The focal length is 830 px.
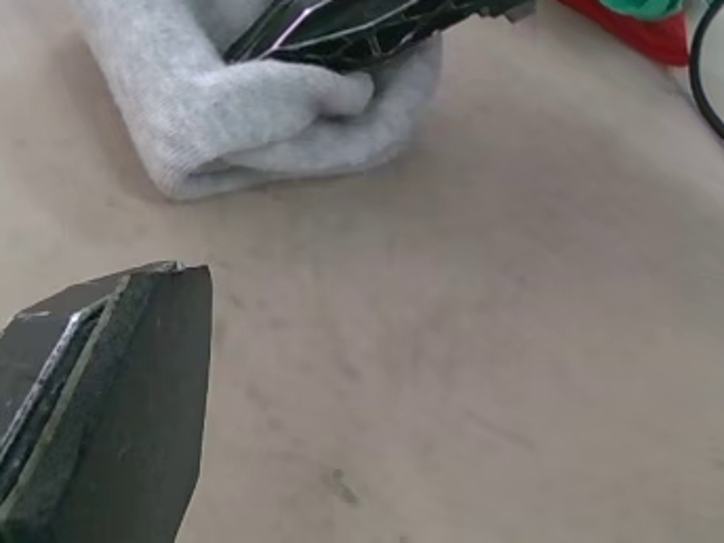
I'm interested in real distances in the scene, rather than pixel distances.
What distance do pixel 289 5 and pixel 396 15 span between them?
2.9cm

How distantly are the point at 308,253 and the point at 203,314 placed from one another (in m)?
0.113

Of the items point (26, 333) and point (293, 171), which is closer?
point (26, 333)

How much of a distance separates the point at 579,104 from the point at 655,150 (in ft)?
0.121

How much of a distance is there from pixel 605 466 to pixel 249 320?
0.304ft

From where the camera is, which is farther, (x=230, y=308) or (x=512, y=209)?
(x=512, y=209)

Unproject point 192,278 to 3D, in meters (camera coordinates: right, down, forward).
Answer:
(-0.019, 0.001, 0.093)

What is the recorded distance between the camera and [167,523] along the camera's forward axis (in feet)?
0.268

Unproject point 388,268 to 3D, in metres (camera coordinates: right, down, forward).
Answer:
(0.007, -0.001, 0.217)

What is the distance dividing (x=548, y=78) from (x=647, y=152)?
5.0 centimetres

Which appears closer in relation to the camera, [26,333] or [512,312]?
[26,333]

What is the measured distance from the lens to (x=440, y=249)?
0.758 feet

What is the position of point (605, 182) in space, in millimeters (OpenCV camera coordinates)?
(88, -33, 297)

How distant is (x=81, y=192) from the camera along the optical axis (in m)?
0.192

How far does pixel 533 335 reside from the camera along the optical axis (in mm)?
223

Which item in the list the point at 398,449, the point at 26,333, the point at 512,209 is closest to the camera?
the point at 26,333

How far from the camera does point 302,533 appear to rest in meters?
0.159

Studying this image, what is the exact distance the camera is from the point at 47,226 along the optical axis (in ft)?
0.597

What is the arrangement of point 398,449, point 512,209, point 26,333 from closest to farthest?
point 26,333 → point 398,449 → point 512,209

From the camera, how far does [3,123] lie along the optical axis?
0.646 ft

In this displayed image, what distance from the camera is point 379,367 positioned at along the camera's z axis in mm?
195

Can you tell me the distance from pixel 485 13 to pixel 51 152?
0.387 ft

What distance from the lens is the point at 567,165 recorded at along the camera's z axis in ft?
0.963
